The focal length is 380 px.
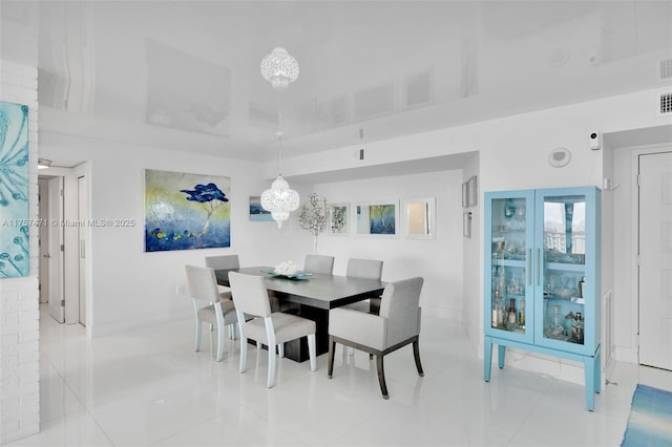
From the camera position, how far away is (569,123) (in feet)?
10.6

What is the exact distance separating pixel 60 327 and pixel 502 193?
18.5ft

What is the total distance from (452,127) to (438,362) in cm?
241

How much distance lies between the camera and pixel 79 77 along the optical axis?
2738 mm

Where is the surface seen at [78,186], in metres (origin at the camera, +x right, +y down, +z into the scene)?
(-3.47, -0.50, 5.05)

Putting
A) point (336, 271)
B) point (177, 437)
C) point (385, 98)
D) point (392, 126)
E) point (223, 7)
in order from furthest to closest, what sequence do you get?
point (336, 271)
point (392, 126)
point (385, 98)
point (177, 437)
point (223, 7)

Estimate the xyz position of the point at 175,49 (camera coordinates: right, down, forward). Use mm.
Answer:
(-985, -1069, 2312)

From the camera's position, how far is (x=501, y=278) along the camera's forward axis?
3.32 m

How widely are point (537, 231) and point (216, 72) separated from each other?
2.76 meters

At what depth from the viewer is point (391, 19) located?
1.95 meters

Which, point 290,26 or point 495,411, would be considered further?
point 495,411

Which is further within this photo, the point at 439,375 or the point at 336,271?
the point at 336,271

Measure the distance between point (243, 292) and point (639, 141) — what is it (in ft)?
12.5

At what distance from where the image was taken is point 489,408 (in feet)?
9.14

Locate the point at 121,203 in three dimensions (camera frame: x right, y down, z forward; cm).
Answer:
(-273, -26, 479)

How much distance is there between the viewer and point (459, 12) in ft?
6.14

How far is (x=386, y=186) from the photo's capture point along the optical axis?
601 cm

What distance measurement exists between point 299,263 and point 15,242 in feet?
15.8

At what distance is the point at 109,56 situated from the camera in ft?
7.92

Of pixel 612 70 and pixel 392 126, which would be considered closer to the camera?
pixel 612 70

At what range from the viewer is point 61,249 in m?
5.35

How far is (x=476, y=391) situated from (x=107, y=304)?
430cm

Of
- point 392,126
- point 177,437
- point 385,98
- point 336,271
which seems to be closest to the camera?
point 177,437
